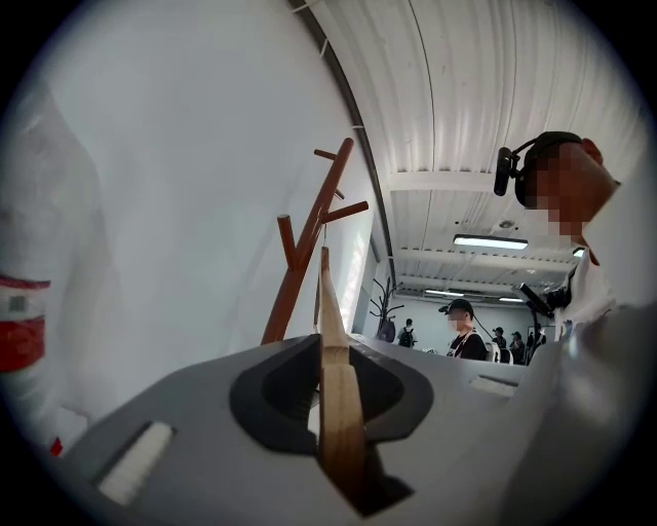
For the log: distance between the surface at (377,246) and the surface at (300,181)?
2.24 meters
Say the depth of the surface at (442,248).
2.54 meters
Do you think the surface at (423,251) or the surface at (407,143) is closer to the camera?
The surface at (407,143)
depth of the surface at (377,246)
2.61 meters
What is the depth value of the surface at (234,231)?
0.39 meters
